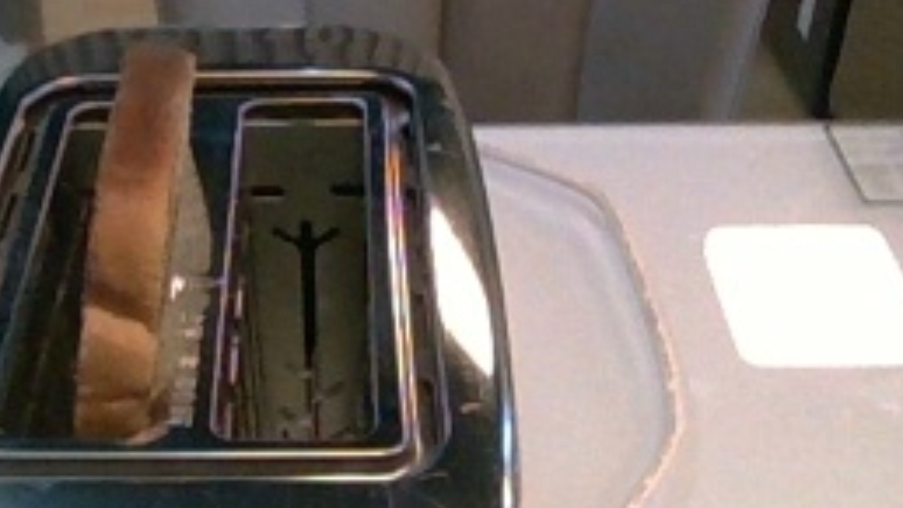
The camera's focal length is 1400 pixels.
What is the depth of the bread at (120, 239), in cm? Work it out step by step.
Physical size: about 2.0 cm
Edge pixels: (87, 236), (174, 245)
Size in the image = sqrt((174 - 87)^2 + (245 - 236)^2) = 87 px
Distance = focal length * physical size / size in the image = 1400 * 2.0 / 87 = 32.2 cm
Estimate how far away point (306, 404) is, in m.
0.472
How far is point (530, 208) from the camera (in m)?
0.703
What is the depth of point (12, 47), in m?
1.452
